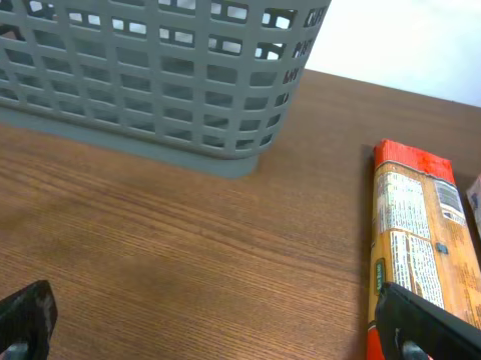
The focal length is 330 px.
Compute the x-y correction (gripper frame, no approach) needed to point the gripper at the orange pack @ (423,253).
16.2 centimeters to the right and 8.8 centimeters down
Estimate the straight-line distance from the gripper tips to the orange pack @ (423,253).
22.9 centimeters
